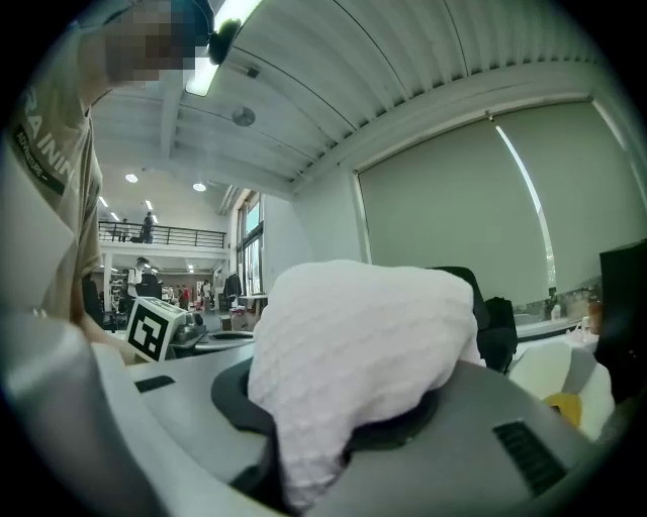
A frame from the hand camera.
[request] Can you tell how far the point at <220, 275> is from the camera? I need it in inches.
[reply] About 246.8 inches.
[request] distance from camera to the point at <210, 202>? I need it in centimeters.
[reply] About 594.5 centimeters.
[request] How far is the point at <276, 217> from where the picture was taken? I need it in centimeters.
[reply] About 305.7 centimeters.
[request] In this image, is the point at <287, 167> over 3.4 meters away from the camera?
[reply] No.
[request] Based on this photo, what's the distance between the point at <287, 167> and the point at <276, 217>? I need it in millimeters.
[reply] About 1158 millimeters.
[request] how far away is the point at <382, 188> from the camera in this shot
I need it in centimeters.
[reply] About 167.3 centimeters.
